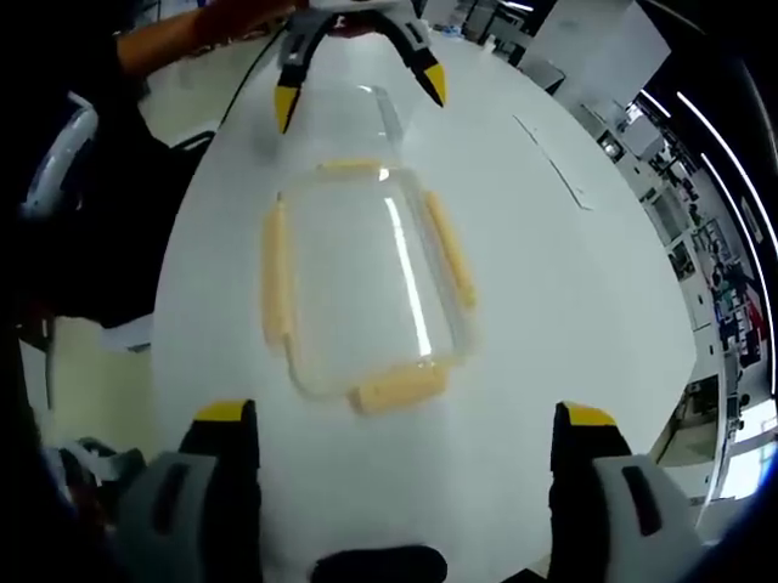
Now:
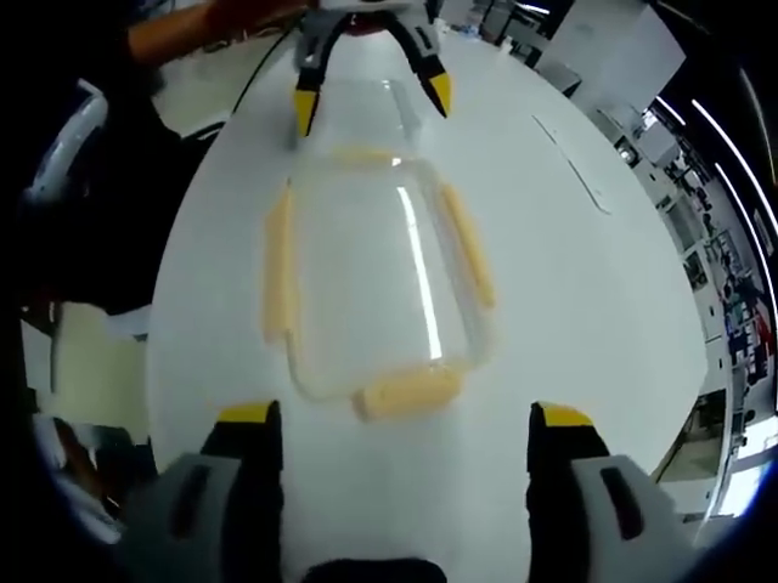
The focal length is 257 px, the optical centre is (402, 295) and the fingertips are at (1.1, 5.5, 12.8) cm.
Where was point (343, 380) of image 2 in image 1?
[339, 379]
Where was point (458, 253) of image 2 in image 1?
[441, 258]
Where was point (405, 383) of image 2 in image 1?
[396, 380]
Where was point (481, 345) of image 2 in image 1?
[465, 344]
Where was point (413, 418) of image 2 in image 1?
[405, 413]
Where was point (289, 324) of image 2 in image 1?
[287, 328]
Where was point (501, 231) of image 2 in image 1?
[483, 234]
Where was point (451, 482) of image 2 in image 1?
[444, 474]
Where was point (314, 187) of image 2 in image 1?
[304, 198]
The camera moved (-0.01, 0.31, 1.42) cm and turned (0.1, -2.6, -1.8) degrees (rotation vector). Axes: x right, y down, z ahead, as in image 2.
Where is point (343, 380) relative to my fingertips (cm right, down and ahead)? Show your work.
In image 1: (339, 379)
Lens distortion: small
Corrected for the turn = (339, 379) rotated by (-0.1, 2.6, 1.8) degrees = (349, 377)
Disparity in x = 349 - 343 = 6 px, too small to triangulate
Estimated depth ≈ 15.0 cm
Right of the camera ≈ -3.6 cm
Down from the camera ≈ 5.3 cm
From the fingertips = (right, down, depth) - fingertips = (-3.6, 5.3, 15.0) - (1.1, 5.5, 12.8) = (-4.7, -0.2, 2.2) cm
Is that point where the fingertips would close? no
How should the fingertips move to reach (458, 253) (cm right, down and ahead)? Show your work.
In image 1: (441, 258)
Lens distortion: small
Corrected for the turn = (441, 258) rotated by (-0.1, 2.6, 1.8) degrees = (454, 260)
Disparity in y = 260 - 253 = 7 px, too small to triangulate
Estimated depth ≈ 20.6 cm
Right of the camera = (x - centre x) · depth / focal length = (458 - 402) · 20.6 / 257 = 4.5 cm
Down from the camera = (y - centre y) · depth / focal length = (253 - 295) · 20.6 / 257 = -3.4 cm
From the fingertips = (right, down, depth) - fingertips = (4.5, -3.4, 20.6) - (1.1, 5.5, 12.8) = (3.4, -8.9, 7.8) cm
Is that point where the fingertips would close? no
